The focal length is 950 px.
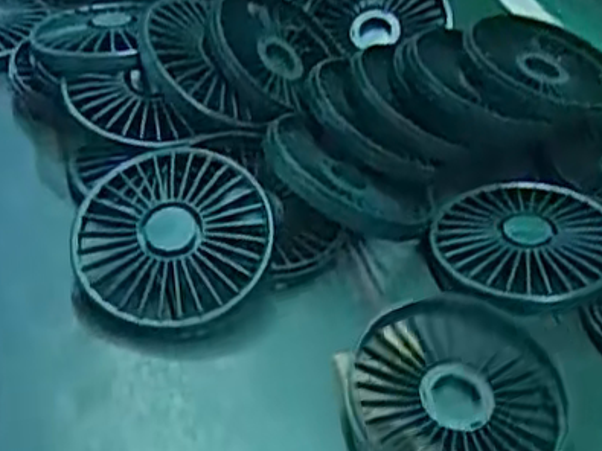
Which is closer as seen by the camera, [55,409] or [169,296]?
[55,409]

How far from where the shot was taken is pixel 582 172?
49.8 centimetres

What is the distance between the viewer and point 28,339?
400 millimetres

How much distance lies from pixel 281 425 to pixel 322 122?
161mm

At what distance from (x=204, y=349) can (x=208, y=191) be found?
0.250ft

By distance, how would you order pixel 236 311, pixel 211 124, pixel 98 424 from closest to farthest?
pixel 98 424 < pixel 236 311 < pixel 211 124

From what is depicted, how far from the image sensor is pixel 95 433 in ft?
1.177

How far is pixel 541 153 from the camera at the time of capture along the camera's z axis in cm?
49.2

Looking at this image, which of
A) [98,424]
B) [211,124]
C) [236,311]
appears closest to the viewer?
[98,424]

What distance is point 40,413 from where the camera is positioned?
0.367 metres

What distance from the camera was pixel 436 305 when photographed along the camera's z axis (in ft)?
1.322

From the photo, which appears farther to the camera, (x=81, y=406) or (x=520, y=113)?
(x=520, y=113)

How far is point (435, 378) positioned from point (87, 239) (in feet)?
0.529

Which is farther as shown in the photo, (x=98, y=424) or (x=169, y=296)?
(x=169, y=296)

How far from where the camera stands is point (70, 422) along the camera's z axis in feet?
1.195

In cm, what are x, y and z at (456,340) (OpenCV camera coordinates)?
(6.5, 4.8, 39.5)

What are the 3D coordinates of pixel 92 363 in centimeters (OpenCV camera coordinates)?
(-8.6, 5.7, 39.0)

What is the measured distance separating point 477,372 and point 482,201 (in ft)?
0.359

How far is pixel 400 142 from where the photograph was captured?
18.83 inches

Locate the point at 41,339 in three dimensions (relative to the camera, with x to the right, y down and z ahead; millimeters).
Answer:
(-110, 48, 400)

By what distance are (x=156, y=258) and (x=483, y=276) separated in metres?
0.146

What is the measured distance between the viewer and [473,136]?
0.483 meters

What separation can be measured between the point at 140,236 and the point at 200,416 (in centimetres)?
8.7
